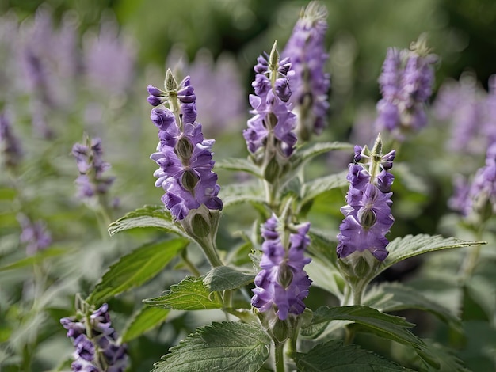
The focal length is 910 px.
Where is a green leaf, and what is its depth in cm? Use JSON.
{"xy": [377, 326], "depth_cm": 41.2}
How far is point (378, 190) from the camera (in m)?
0.415
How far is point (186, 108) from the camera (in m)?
0.418
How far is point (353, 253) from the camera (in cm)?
43.7
